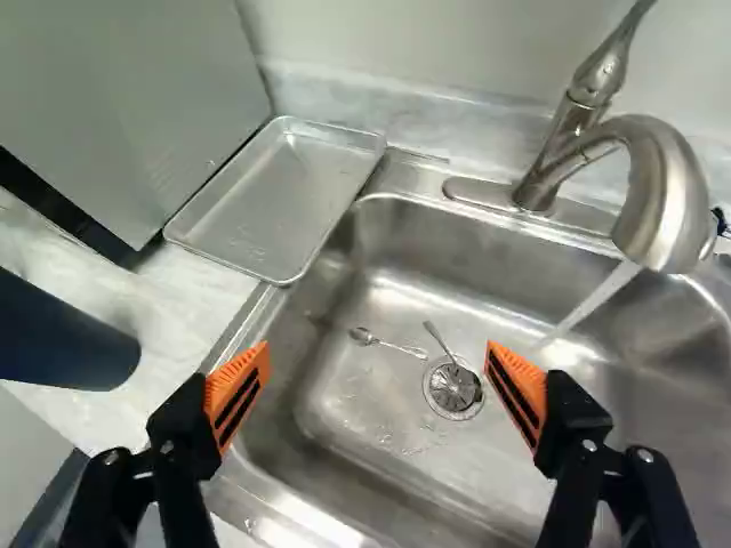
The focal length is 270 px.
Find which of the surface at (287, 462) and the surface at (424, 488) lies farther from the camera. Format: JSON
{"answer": "surface at (424, 488)"}
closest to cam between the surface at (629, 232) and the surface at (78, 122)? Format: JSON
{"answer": "surface at (629, 232)"}
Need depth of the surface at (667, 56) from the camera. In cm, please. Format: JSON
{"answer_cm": 29.9}
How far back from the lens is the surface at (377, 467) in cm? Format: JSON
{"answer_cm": 44.7}
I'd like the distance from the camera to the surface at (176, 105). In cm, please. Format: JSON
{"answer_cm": 35.3}
